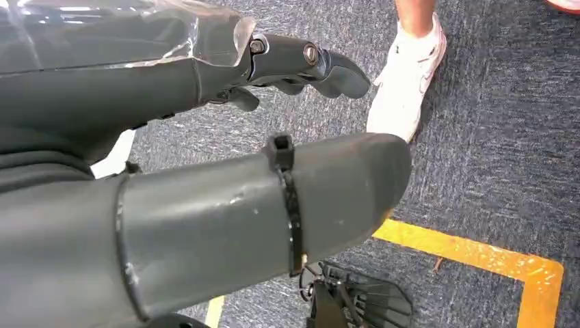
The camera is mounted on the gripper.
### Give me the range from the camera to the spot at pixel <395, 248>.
22.3 inches

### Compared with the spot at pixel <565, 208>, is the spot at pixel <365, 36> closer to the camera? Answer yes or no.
no

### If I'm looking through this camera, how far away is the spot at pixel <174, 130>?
37.2 inches

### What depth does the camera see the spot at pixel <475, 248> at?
19.8 inches

